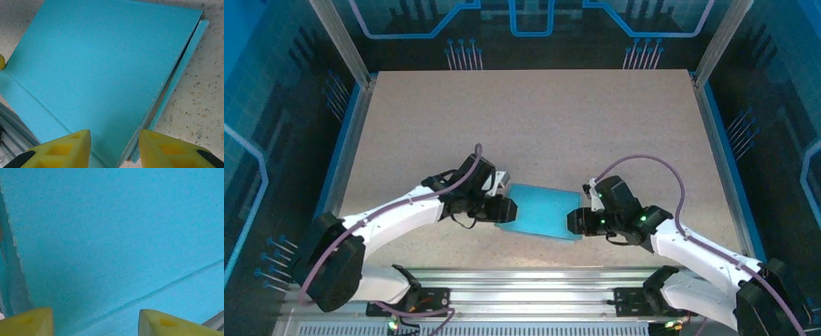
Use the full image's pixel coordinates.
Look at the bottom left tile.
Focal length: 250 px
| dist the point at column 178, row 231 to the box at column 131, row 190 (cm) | 3.6 |
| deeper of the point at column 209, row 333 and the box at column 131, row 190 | box at column 131, row 190 |
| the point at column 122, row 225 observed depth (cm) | 12.3 |
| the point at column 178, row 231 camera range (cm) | 14.0 |
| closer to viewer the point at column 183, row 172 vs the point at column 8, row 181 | point at column 8, row 181 |
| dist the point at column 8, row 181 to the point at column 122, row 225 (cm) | 5.5 |
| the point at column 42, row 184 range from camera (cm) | 10.2 |
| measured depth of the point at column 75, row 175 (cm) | 10.9 |
